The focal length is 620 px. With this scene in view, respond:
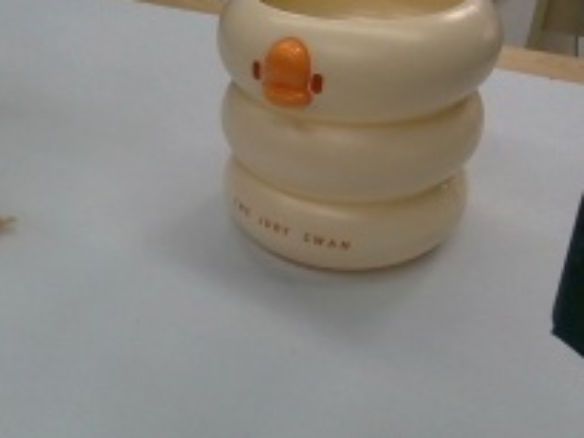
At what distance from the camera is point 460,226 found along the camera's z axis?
283 millimetres

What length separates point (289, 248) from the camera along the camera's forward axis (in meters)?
0.246

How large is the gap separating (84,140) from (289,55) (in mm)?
185

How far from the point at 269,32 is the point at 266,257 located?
0.095 metres

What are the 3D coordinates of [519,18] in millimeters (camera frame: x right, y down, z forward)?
(894, -797, 2584)

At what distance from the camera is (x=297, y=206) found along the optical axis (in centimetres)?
23.7

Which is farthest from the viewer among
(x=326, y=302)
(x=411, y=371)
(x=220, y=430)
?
(x=326, y=302)

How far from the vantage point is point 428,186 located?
0.235 meters

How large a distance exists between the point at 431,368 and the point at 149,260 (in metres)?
0.120

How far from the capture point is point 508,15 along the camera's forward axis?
2.633 m

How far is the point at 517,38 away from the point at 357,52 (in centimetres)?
242.1

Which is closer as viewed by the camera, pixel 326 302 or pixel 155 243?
pixel 326 302

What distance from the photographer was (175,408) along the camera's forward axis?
0.646ft

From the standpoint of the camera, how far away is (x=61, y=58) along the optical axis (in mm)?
444

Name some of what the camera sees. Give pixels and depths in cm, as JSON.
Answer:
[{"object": "cup", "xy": [357, 112], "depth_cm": 20.8}]

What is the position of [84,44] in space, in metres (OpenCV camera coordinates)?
(-0.163, -0.137, 0.470)

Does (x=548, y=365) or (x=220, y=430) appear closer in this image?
(x=220, y=430)

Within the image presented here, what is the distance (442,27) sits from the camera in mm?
207
